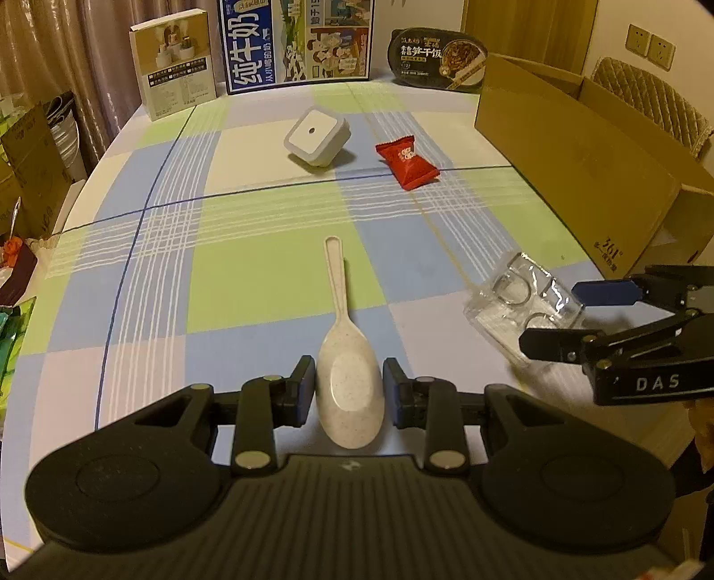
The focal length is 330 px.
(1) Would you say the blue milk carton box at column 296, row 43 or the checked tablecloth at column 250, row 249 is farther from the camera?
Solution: the blue milk carton box
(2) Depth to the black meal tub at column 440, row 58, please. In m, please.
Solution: 0.524 meters
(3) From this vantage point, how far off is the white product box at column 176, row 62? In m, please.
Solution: 0.419 meters
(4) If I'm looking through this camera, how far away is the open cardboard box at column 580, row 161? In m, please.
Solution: 0.262 meters
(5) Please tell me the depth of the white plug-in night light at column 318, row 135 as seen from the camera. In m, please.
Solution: 0.333 meters
